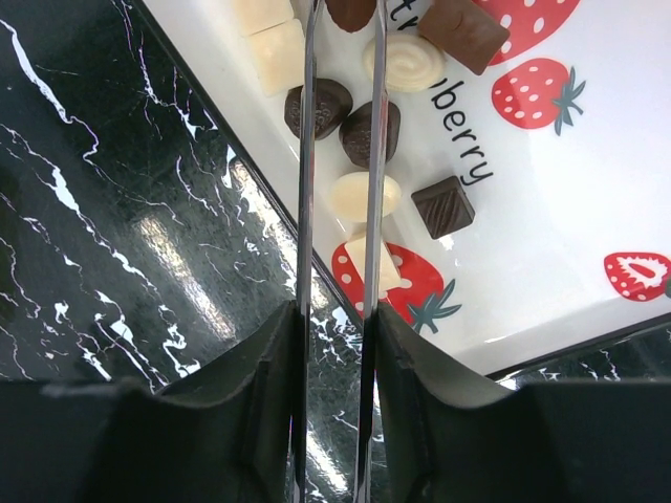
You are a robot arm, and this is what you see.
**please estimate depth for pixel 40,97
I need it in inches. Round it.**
The depth is 9in.

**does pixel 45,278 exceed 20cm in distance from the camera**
yes

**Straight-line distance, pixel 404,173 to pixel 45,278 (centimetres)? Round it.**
Estimated: 26cm.

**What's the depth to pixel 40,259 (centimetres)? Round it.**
Its depth is about 29cm.

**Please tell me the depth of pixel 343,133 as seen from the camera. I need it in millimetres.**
The camera is 213mm from pixel 343,133.

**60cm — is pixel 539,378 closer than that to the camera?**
yes

